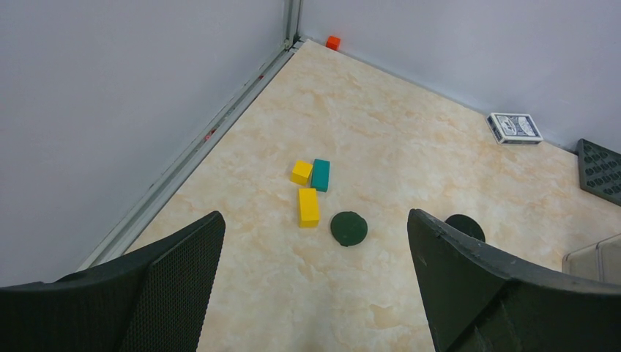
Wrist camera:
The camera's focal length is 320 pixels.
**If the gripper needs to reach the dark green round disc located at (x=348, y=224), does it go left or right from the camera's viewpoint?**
right

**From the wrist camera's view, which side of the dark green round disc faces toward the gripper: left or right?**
left

